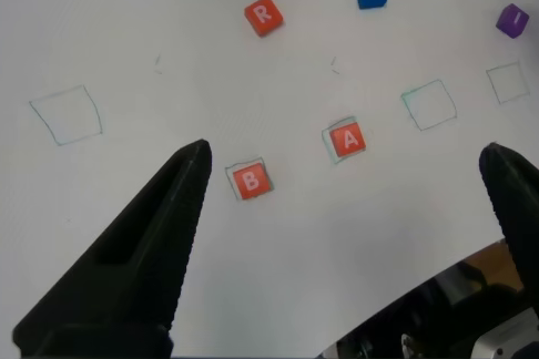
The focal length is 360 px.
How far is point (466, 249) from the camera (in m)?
0.425
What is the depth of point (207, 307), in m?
0.357
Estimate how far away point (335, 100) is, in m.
0.401
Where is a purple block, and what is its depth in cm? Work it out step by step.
Position in the image: (512, 22)
Opposite edges: (501, 13), (524, 29)
Apparent span = √((524 − 501)² + (29 − 13)²) = 28 px
Real span ≈ 3.5 cm
Depth = focal length × real span / apparent span = 360 × 3.5 / 28 = 45.0 cm
